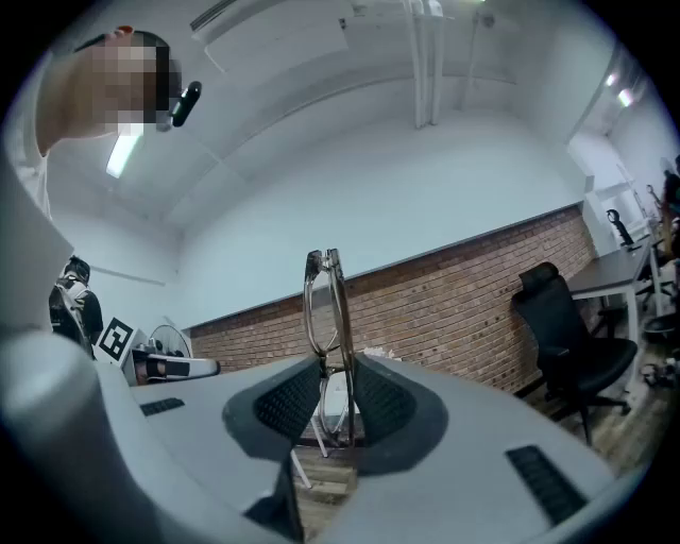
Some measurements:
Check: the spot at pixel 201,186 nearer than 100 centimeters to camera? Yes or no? no
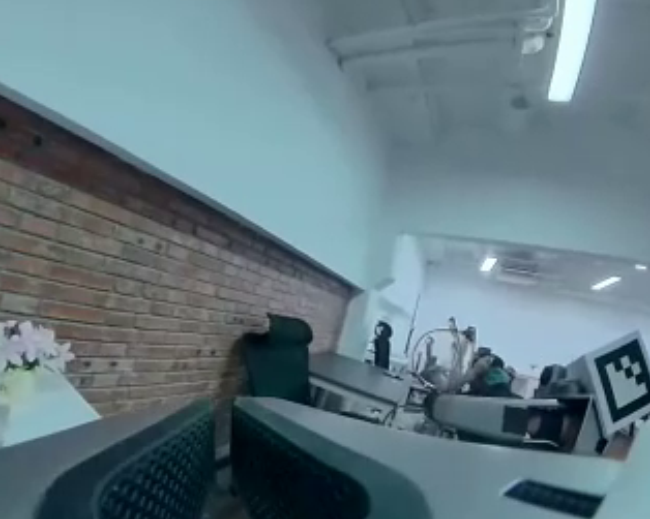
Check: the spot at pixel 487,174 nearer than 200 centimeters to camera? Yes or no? no
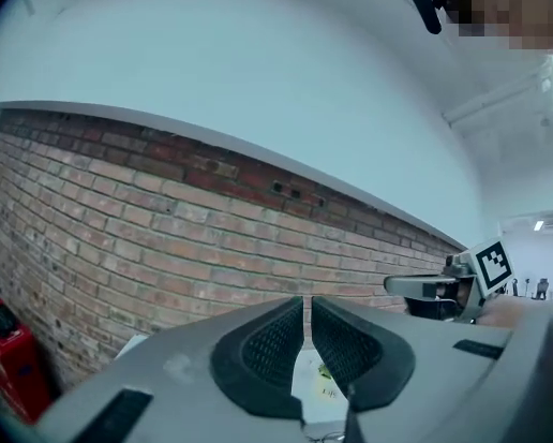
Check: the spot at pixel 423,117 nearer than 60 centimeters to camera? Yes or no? no
